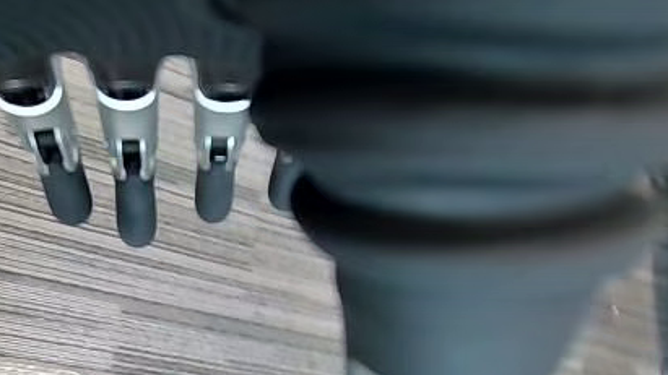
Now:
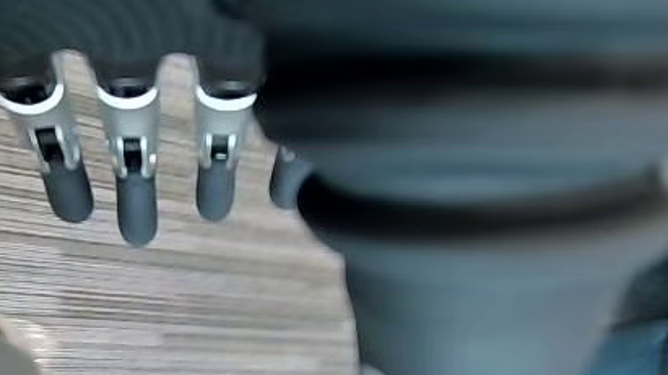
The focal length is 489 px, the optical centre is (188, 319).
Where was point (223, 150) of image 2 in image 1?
on the gripper
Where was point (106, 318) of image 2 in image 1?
out of view
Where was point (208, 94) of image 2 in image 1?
on the gripper
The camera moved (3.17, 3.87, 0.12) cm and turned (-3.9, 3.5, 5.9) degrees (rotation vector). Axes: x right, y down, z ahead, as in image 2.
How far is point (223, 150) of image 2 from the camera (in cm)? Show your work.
Match in image 1: it moves with the camera, so can't triangulate
Depth by eye ≈ 15.3 cm
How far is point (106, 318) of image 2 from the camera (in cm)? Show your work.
Match in image 1: out of view, so can't triangulate
Depth by eye ≈ 60.7 cm
